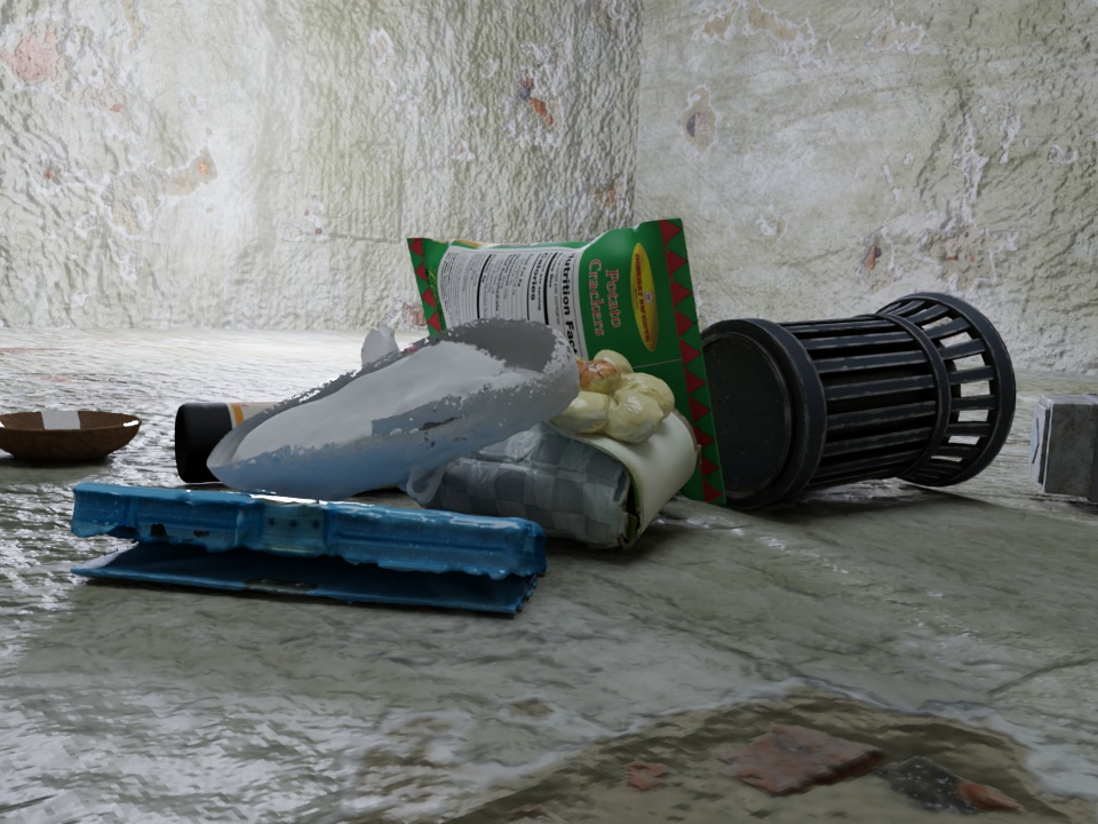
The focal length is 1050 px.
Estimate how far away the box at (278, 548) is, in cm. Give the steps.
Edge pixels: (72, 527), (544, 569)
Actual size ≈ 24.6 cm
Size in the image = √((544 - 72)² + (569 - 527)²) = 474 px
Depth = focal length · actual size / size in the image = 1050 · 24.6 / 474 = 54.5 cm
